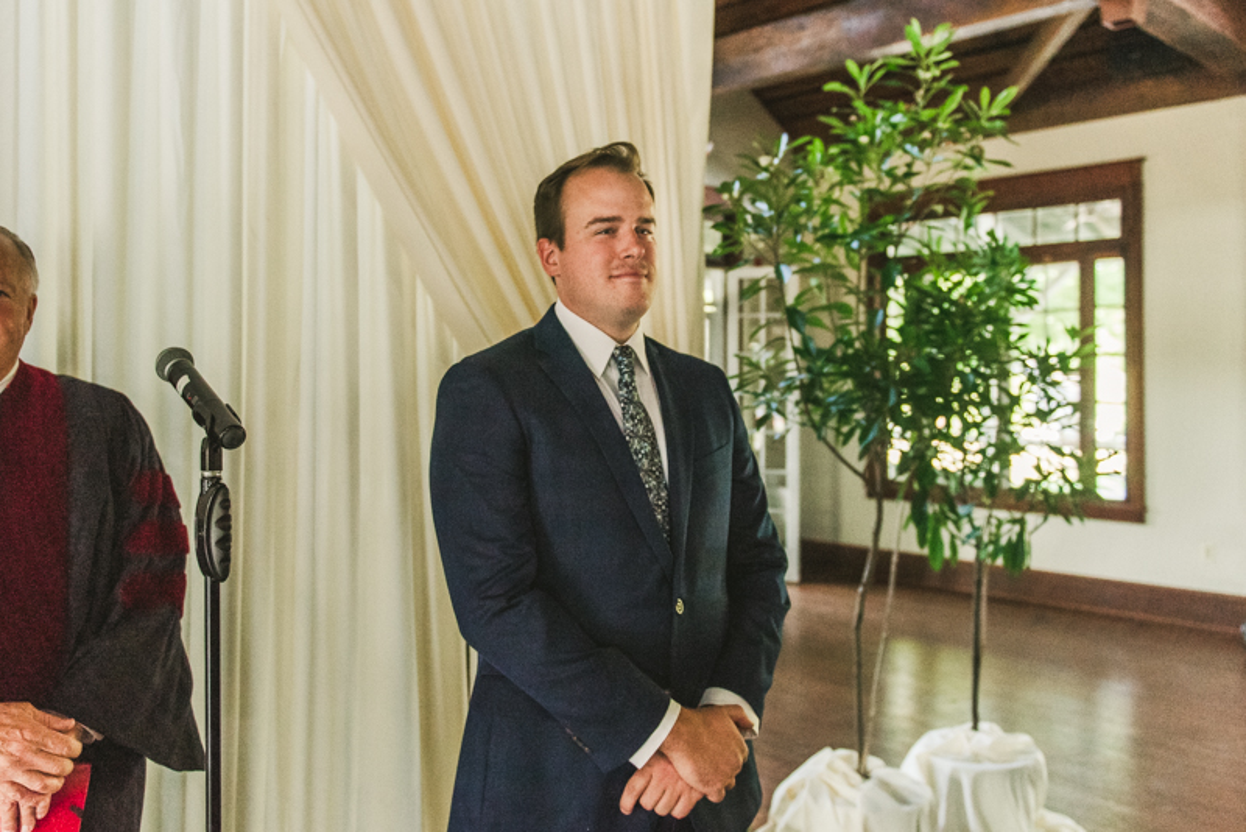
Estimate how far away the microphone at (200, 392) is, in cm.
114.8
